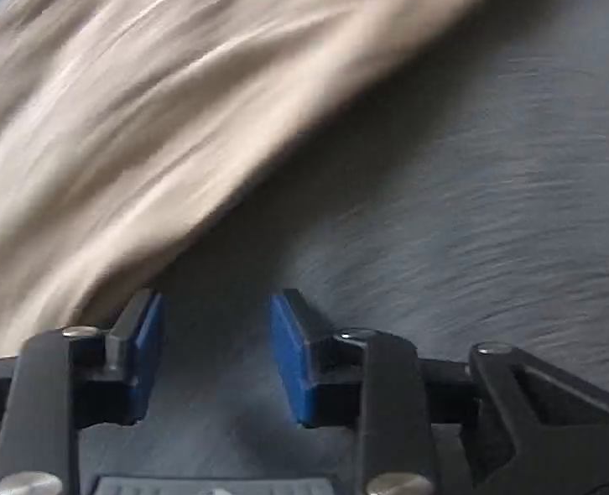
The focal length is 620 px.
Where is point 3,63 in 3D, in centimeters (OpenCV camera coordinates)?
(-13.1, -7.9, 24.3)

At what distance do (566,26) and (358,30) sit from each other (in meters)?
0.060

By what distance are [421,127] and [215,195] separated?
58 mm

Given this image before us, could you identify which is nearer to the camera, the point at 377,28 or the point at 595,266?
the point at 595,266

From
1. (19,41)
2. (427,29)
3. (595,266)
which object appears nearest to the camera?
(595,266)

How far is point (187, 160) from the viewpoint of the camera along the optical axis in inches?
6.84

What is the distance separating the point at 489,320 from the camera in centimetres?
13.4

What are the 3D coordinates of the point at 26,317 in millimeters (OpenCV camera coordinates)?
(-82, 22, 173)

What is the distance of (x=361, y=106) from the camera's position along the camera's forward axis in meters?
0.172

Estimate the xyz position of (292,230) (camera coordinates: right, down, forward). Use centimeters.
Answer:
(-0.3, -0.5, 16.4)

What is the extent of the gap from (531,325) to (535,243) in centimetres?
1.9

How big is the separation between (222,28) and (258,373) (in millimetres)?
111

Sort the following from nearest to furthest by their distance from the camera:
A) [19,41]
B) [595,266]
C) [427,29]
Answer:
1. [595,266]
2. [427,29]
3. [19,41]

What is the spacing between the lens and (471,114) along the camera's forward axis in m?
0.158

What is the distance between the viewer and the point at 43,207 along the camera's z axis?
0.186m

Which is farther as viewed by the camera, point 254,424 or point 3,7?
point 3,7

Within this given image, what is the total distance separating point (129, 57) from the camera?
204mm

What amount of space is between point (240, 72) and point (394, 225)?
67mm

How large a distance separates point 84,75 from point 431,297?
14.8 centimetres

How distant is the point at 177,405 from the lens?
0.502ft

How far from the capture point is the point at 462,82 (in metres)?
0.163

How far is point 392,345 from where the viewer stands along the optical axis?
97mm

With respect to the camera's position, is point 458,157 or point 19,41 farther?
point 19,41
